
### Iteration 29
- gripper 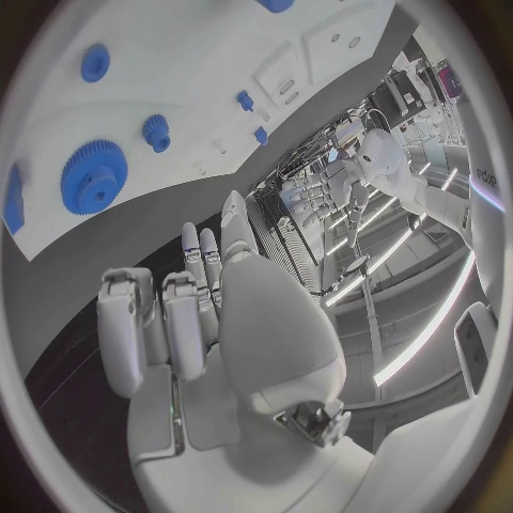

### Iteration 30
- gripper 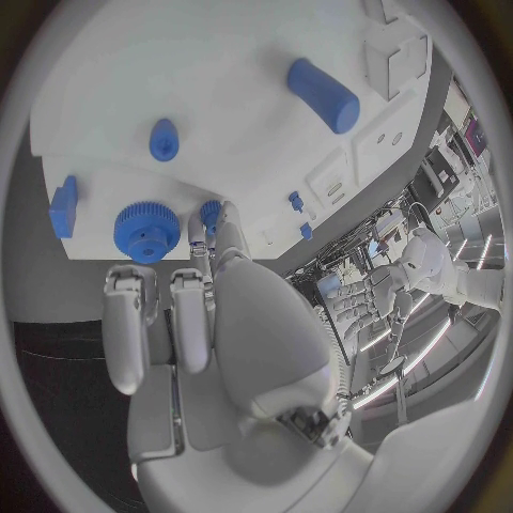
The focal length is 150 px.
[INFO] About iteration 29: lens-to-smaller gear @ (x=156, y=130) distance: 82 millimeters
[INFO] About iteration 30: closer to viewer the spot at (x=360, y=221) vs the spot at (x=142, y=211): the spot at (x=142, y=211)
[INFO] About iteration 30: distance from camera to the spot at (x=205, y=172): 87 millimeters
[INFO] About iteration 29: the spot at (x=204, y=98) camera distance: 100 millimeters
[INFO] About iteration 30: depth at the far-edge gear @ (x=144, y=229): 96 millimeters
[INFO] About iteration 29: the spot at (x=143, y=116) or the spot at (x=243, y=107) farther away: the spot at (x=243, y=107)
